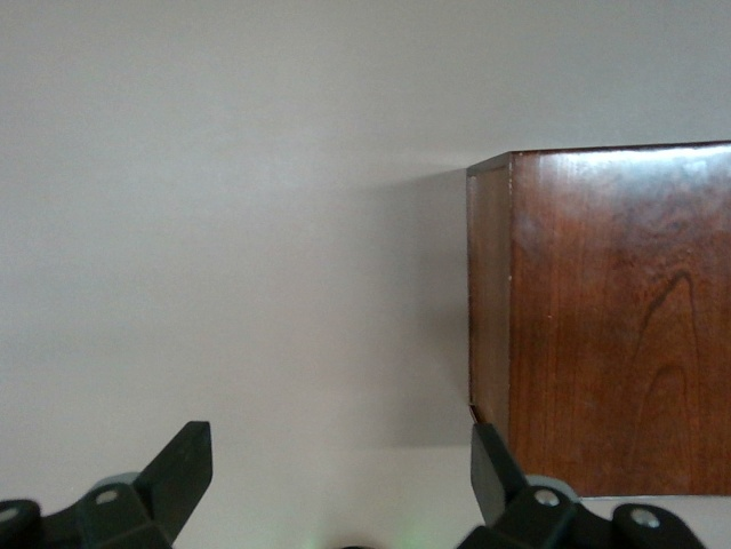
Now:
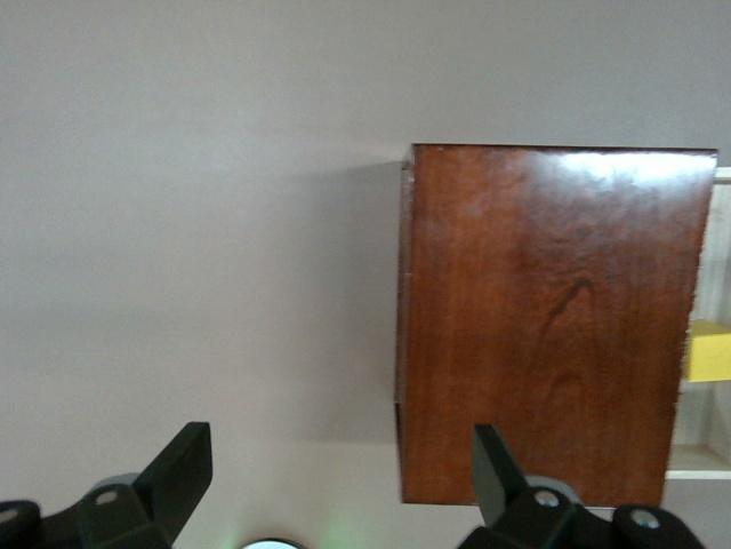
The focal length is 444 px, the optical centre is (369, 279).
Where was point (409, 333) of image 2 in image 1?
[512, 334]
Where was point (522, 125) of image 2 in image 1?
[584, 125]
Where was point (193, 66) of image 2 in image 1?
[261, 90]
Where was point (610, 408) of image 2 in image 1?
[713, 397]
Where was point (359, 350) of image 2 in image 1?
[432, 355]
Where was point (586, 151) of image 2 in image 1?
[679, 147]
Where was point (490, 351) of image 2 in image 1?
[592, 347]
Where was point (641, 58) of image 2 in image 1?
[700, 51]
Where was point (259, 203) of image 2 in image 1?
[330, 217]
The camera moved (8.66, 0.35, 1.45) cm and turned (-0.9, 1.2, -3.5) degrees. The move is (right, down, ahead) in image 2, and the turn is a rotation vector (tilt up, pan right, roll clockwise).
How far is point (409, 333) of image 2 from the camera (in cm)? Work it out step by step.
In image 1: (512, 334)
Lens distortion: small
Without the rotation = (512, 334) rotated by (0.9, -1.2, 3.5) degrees = (498, 335)
Disparity in x = 498 - 409 = 89 px
Pixels from centre = 498 - 369 = 129 px
Depth = (focal length * move right - pixels from centre * move ahead) / disparity = (444 * 8.66 - 129 * 1.45) / 89 = (3845.04 - 187.05) / 89 = 3657.99 / 89 = 41.1 cm
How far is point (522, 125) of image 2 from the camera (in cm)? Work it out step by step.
In image 1: (584, 125)
Lens distortion: small
Without the rotation = (584, 125) rotated by (0.9, -1.2, 3.5) degrees = (583, 132)
Disparity in x = 583 - 522 = 61 px
Pixels from centre = 583 - 369 = 214 px
Depth = (focal length * move right - pixels from centre * move ahead) / disparity = (444 * 8.66 - 214 * 1.45) / 61 = (3845.04 - 310.3) / 61 = 3534.74 / 61 = 57.9 cm
